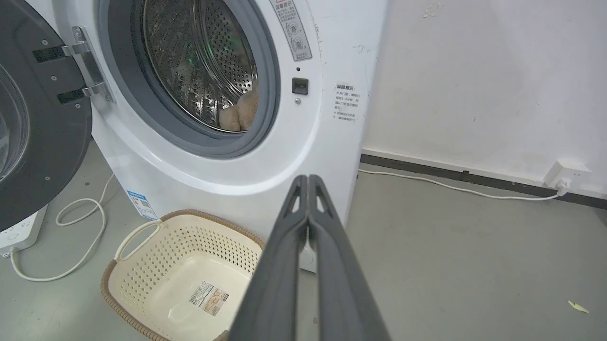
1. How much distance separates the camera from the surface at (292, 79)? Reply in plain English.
32.0 centimeters from the camera.
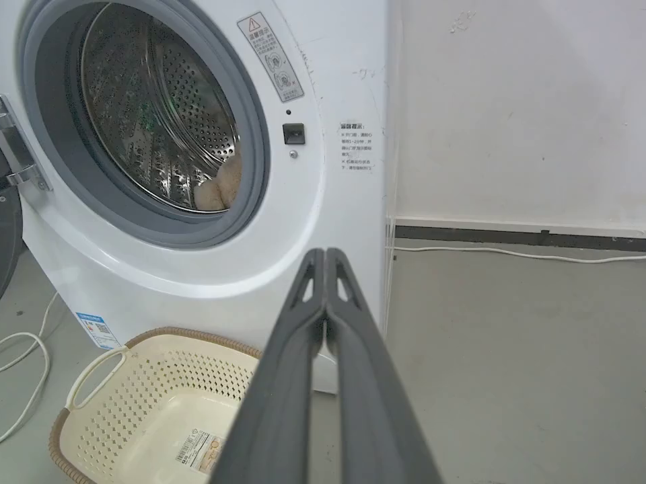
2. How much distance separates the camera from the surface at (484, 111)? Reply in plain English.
74.8 centimeters from the camera.
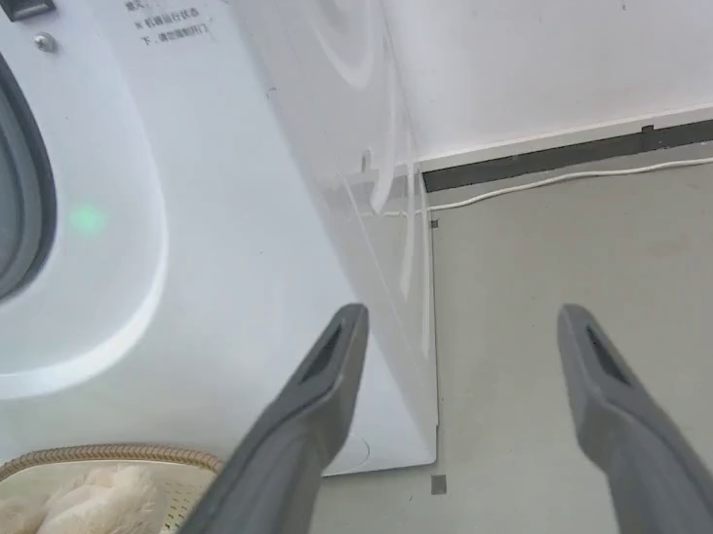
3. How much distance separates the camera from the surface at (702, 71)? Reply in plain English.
66.7 centimeters from the camera.
